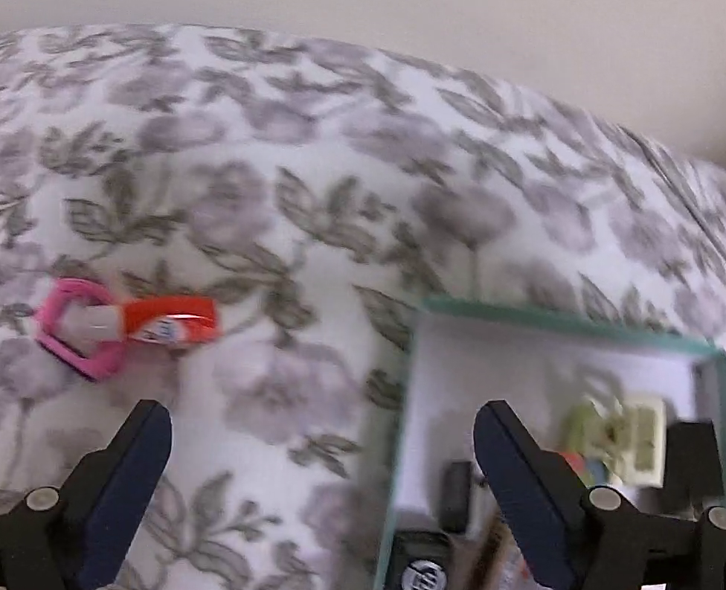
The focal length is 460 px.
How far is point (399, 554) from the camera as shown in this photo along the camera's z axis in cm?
18.3

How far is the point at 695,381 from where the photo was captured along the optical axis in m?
0.264

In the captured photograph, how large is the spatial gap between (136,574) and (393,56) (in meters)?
0.423

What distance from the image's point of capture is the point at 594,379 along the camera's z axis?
255 millimetres

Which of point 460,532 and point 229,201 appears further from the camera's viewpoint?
point 229,201

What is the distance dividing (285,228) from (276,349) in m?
0.078

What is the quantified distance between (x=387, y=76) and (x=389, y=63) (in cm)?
1.9

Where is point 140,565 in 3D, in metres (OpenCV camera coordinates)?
(-0.111, 0.141, 0.185)

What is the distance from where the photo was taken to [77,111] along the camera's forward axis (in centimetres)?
30.7

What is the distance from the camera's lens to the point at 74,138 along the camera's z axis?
295 mm

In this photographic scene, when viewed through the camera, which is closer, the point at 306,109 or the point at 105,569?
the point at 105,569

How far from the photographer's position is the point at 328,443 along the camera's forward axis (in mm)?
227

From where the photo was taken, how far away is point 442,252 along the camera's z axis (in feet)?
0.930

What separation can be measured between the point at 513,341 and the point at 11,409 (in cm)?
30.2

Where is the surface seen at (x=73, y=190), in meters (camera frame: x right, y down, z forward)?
(-0.206, -0.075, 0.274)

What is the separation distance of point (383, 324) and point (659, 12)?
36.8 cm

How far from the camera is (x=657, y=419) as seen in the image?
0.712 ft

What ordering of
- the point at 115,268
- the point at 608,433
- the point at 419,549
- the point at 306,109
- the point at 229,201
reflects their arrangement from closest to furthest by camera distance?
1. the point at 419,549
2. the point at 608,433
3. the point at 115,268
4. the point at 229,201
5. the point at 306,109

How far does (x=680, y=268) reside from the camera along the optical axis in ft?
1.004

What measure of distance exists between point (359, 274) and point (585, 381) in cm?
15.4

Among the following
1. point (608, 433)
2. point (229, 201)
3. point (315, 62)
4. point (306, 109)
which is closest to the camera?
point (608, 433)

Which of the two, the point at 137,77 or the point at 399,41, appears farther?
the point at 399,41

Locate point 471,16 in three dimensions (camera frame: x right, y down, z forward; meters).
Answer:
(0.101, -0.240, 0.338)
